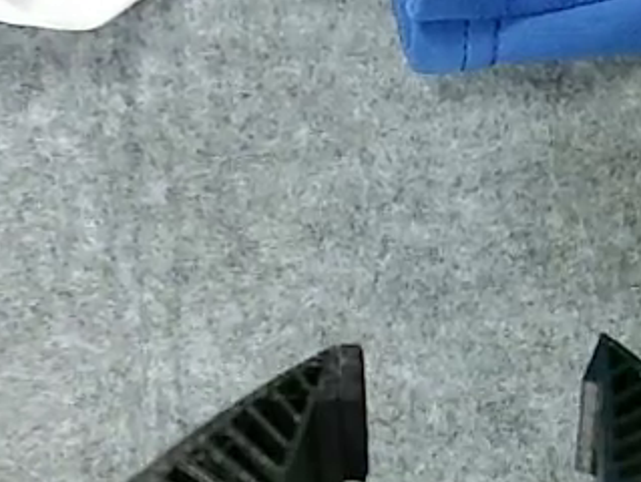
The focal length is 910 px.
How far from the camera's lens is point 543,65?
0.18 meters

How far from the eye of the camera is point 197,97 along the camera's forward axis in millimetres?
197

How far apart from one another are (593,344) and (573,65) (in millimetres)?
57

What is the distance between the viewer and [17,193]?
0.678 ft

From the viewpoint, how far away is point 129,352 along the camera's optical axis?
0.667 feet

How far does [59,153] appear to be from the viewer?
0.20m

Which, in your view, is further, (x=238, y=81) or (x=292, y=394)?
(x=238, y=81)

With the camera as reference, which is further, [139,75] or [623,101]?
[139,75]

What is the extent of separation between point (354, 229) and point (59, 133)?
2.68 inches

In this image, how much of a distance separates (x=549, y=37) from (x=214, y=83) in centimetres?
7.1

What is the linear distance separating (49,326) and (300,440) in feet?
0.36

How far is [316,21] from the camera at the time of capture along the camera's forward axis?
190 mm

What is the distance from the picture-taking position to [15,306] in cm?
20.8

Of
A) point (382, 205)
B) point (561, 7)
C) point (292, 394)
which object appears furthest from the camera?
point (382, 205)

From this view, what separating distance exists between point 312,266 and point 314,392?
74 millimetres

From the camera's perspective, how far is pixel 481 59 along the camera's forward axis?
6.78 inches

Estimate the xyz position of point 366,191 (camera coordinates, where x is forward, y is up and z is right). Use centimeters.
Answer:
(19.0, 1.0, 1.0)

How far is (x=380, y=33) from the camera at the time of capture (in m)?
0.19

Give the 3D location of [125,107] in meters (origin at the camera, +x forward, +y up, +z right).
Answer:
(0.200, 0.029, -0.042)

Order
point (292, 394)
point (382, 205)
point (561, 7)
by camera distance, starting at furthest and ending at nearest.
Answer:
1. point (382, 205)
2. point (561, 7)
3. point (292, 394)

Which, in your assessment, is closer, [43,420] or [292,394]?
[292,394]

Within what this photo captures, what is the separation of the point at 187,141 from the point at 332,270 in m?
0.04

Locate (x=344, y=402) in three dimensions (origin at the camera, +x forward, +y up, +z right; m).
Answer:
(0.123, -0.022, 0.003)
